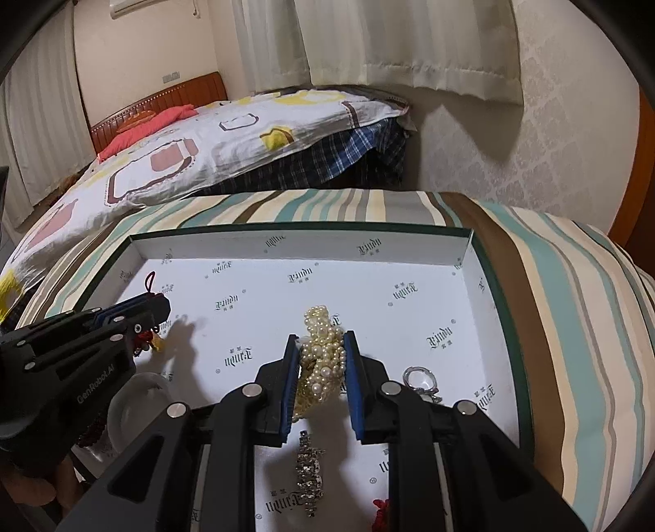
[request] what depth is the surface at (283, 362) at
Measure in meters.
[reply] 0.093 m.
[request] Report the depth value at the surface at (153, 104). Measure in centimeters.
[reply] 149.1 cm.
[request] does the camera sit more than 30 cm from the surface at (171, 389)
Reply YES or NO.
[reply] NO.
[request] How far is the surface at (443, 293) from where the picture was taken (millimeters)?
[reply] 159 mm.
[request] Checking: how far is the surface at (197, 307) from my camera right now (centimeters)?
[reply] 17.6 cm.
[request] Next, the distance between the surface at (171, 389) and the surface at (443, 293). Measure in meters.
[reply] 0.193 m.
